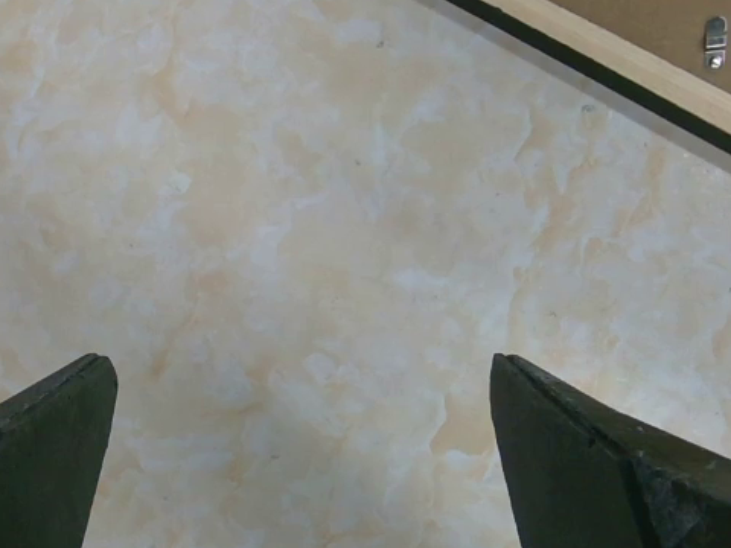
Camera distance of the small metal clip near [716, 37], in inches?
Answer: 12.8 inches
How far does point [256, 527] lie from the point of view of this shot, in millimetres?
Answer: 342 millimetres
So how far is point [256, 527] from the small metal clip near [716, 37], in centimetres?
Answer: 33.1 centimetres
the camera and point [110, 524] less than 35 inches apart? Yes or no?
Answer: yes
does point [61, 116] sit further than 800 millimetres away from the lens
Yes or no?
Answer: no
